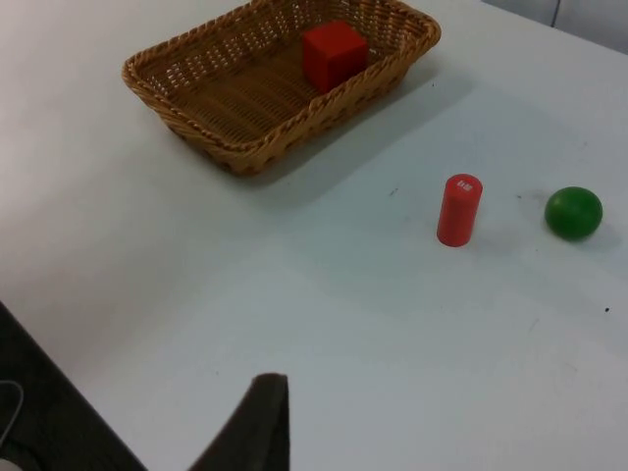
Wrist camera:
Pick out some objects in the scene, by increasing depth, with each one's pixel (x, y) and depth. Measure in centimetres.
red cylinder: [462, 191]; 46.5 cm
green ball: [573, 213]; 48.1 cm
red cube: [334, 53]; 58.4 cm
brown wicker basket: [234, 86]; 64.0 cm

